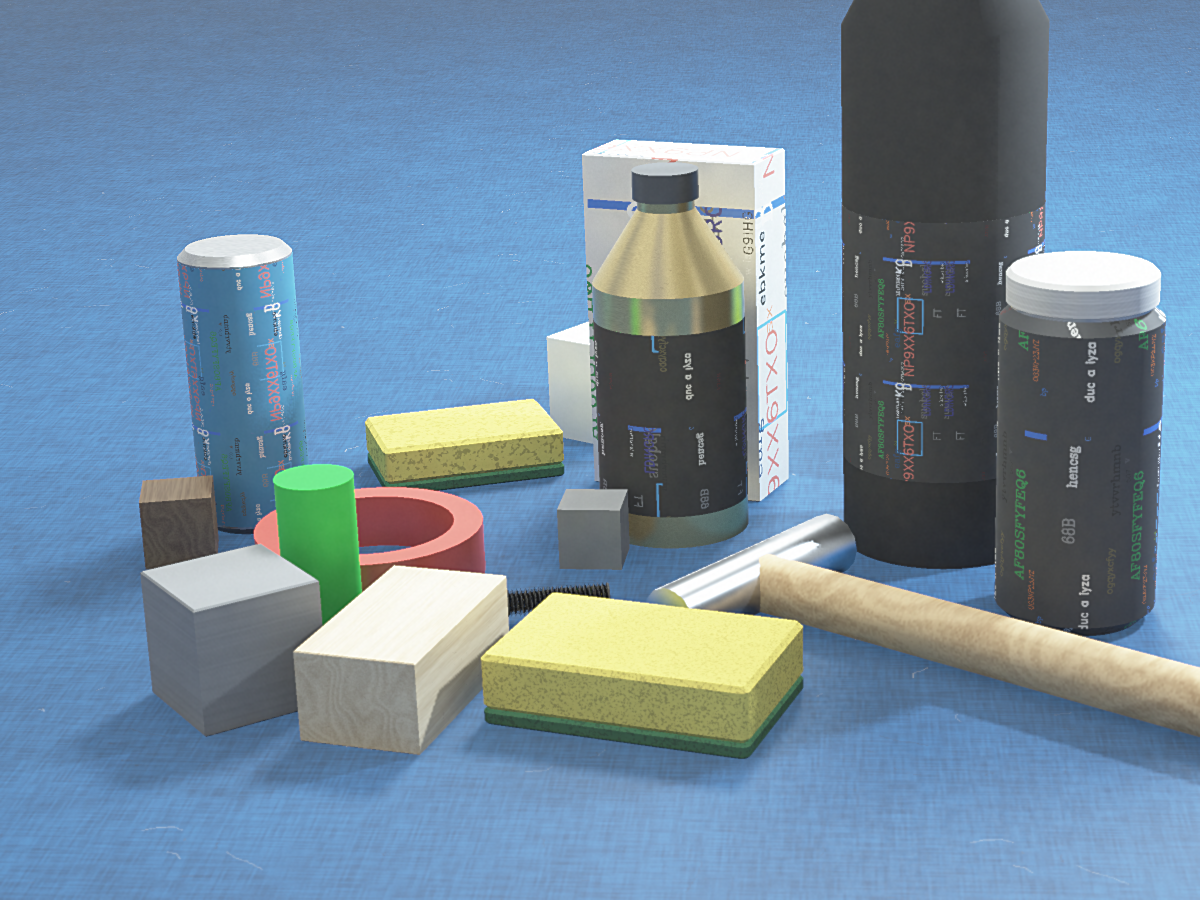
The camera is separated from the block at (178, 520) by 1076 mm.
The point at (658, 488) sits 1074 mm from the camera.
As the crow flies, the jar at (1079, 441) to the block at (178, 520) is 405 mm.
